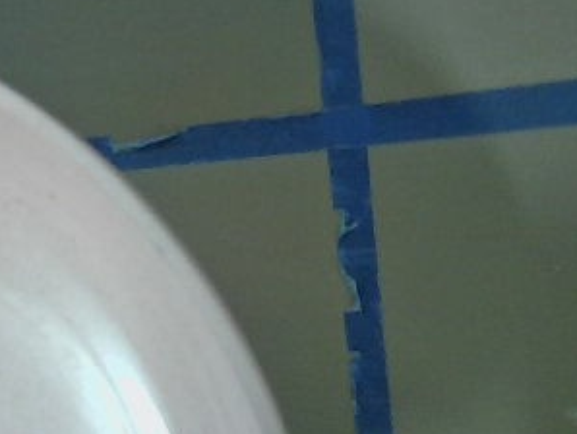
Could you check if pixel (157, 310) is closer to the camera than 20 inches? yes
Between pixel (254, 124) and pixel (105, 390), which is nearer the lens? pixel (105, 390)
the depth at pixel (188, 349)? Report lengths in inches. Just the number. 8.1
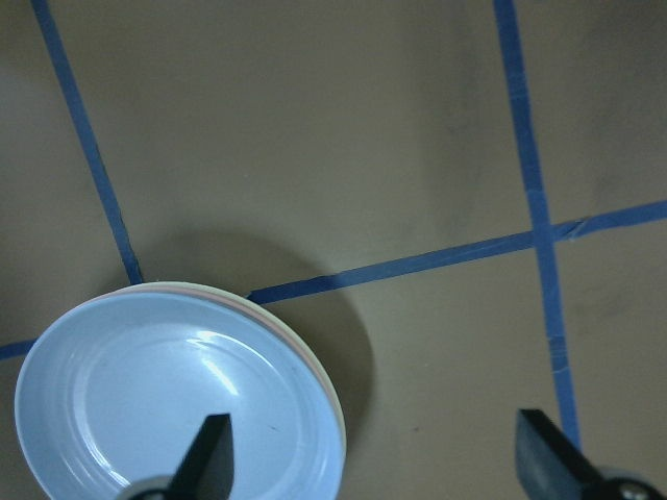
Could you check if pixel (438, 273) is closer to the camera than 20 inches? yes
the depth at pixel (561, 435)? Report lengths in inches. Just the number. 5.0
